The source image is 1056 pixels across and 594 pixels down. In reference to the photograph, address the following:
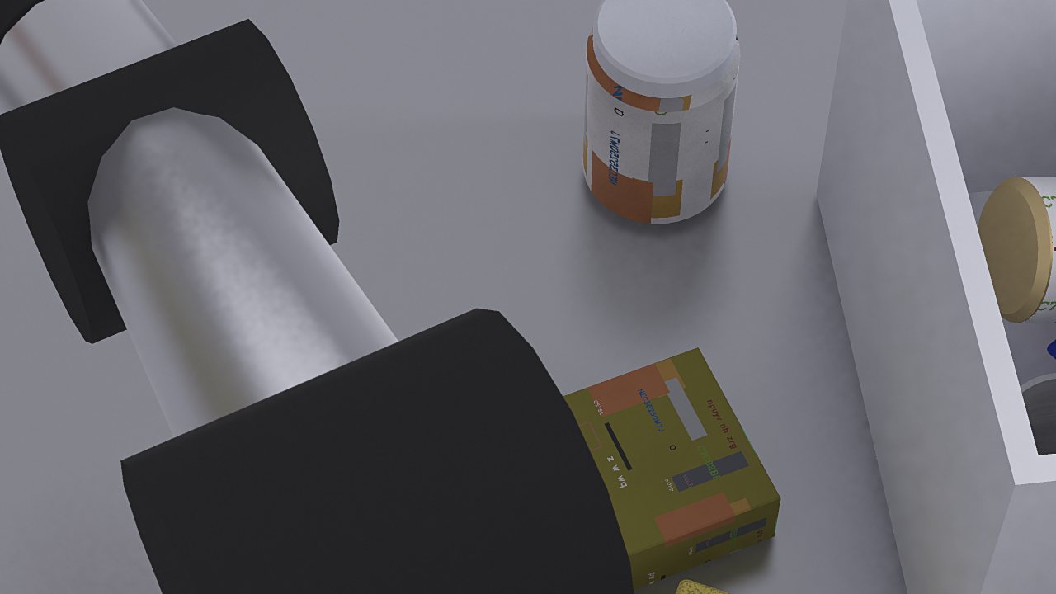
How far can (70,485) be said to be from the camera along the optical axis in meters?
1.228

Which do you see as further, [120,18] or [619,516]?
[619,516]

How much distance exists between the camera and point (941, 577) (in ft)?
3.675

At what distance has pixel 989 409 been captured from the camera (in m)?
1.005

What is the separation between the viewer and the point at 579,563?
56.7cm

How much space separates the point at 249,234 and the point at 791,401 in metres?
0.582

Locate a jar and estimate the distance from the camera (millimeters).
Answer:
(659, 106), 1229 millimeters

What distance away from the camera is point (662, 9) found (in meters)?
1.239

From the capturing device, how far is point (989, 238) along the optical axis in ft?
3.855

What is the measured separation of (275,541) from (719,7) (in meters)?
0.732

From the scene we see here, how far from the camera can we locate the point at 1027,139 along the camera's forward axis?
1288 mm

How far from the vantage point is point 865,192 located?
120.2cm

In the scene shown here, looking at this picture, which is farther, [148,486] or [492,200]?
[492,200]

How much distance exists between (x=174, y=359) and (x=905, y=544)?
0.585 meters

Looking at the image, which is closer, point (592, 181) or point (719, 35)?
point (719, 35)

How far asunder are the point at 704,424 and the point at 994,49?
22.7 cm

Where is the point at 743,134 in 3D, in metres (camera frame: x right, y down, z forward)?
(0.113, -0.085, 1.346)

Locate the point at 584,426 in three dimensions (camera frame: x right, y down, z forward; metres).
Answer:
(0.026, 0.060, 1.202)
